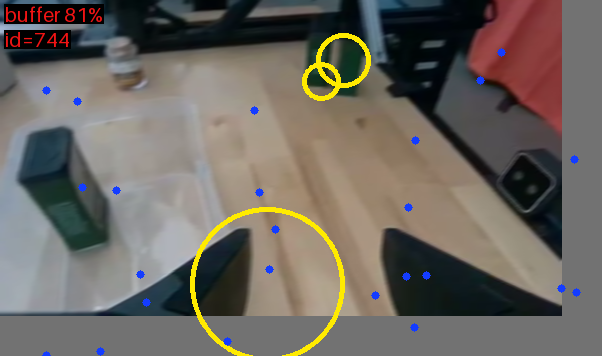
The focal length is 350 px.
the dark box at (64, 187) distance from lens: 23.8 cm.
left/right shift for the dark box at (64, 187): 16.2 cm to the left.
